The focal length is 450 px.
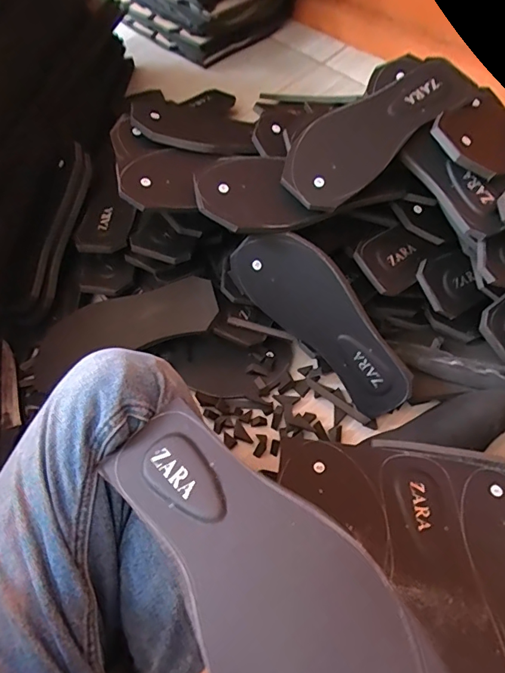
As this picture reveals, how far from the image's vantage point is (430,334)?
570 millimetres

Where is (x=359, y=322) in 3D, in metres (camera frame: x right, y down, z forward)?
(0.120, -0.016, 0.507)

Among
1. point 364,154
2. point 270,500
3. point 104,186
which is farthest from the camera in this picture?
point 104,186

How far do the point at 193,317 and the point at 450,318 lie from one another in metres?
0.306

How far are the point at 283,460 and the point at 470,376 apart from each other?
0.240 metres

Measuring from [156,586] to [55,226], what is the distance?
486 mm

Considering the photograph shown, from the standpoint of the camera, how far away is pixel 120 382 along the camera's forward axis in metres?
0.346

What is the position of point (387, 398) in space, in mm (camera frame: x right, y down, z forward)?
(155, 71, 517)

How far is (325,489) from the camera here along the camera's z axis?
426 mm

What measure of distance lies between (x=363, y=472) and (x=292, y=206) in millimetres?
295

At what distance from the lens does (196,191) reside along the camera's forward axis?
1.630 feet

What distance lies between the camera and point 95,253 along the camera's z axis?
596mm

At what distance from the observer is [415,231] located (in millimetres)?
561

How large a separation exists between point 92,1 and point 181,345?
0.608 metres

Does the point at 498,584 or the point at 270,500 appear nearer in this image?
the point at 270,500

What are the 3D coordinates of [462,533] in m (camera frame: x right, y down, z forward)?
(0.188, 0.176, 0.403)

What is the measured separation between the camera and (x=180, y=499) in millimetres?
298

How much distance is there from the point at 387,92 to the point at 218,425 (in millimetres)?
443

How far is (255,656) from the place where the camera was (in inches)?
8.94

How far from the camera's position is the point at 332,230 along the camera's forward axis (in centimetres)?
56.0

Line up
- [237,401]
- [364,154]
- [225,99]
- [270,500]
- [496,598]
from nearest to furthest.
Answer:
[270,500] → [496,598] → [364,154] → [237,401] → [225,99]

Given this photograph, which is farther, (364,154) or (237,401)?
(237,401)

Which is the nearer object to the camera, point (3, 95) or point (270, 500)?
point (270, 500)
